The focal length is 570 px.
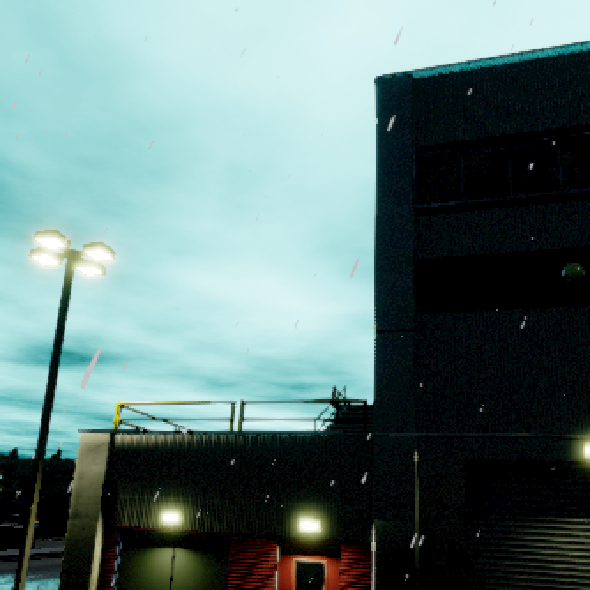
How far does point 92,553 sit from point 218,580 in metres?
3.39

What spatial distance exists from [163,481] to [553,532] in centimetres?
928

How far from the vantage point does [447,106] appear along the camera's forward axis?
1612cm

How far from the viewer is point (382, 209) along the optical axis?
15195 millimetres

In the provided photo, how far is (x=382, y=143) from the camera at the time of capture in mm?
15956

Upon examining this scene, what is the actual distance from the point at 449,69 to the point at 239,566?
14123 millimetres

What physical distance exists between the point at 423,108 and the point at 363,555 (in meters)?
11.8

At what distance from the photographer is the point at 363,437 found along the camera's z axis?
1323 centimetres

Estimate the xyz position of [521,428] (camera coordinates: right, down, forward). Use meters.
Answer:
(5.04, 3.03, 12.44)

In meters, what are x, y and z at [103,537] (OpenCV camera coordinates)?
(-5.00, 6.35, 13.88)

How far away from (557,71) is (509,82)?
3.80 feet

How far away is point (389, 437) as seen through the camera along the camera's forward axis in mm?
12876

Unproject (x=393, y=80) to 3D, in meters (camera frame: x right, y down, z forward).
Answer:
(2.68, -5.81, 16.65)

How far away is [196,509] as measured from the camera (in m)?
13.6

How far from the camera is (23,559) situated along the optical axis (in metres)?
13.2

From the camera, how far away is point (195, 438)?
1429 cm

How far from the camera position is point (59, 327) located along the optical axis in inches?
610

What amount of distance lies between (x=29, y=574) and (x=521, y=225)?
25.2 metres
